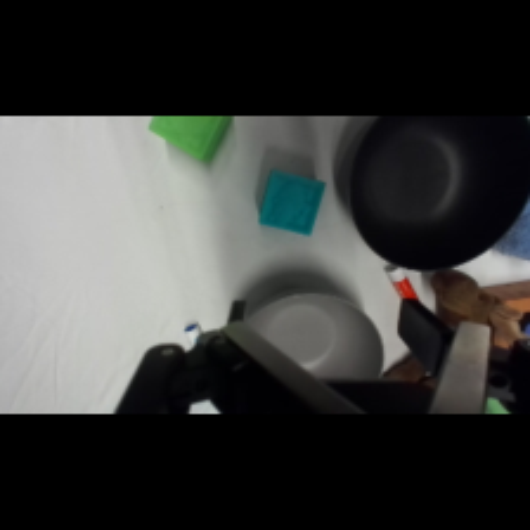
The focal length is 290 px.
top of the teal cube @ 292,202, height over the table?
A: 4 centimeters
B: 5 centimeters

B: 5 centimeters

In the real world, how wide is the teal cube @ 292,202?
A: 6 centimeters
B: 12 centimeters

A: 6 centimeters

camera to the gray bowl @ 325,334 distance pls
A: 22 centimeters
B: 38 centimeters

B: 38 centimeters

